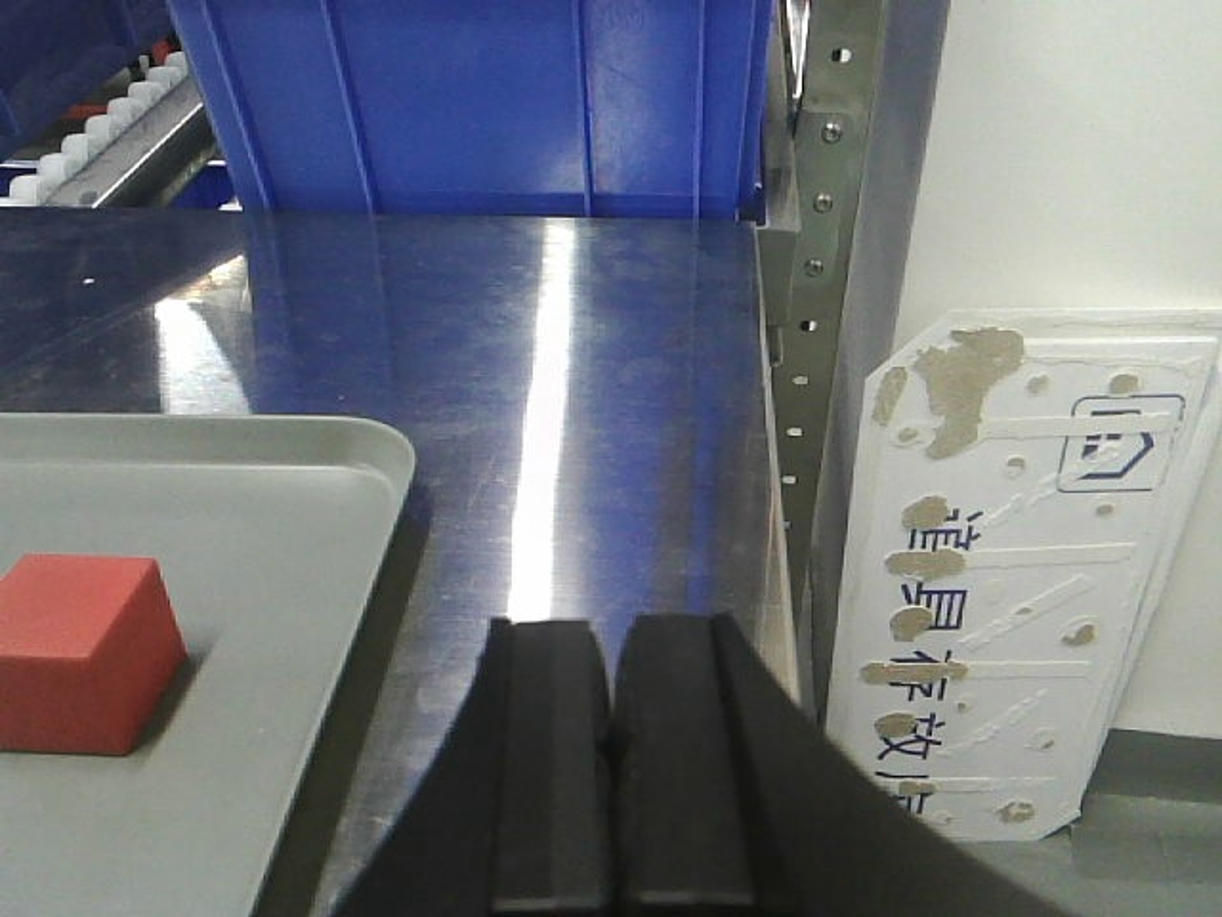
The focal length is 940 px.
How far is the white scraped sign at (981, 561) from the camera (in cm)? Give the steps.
Physical size ~ 31.3 cm
Edge pixels: (847, 546), (1161, 583)
Size in pixels = sqrt((1161 - 847)**2 + (583 - 546)**2) = 316 px
Distance = focal length * physical size / size in pixels = 940 * 31.3 / 316 = 93.1 cm
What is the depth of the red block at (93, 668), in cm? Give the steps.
Physical size ~ 4.9 cm
Edge pixels: (93, 556), (93, 753)
Size in pixels = 753 - 556 = 197 px
Distance = focal length * physical size / size in pixels = 940 * 4.9 / 197 = 23.4 cm
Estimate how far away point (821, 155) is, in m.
0.677
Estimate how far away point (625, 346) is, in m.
0.434
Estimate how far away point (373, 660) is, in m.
0.273
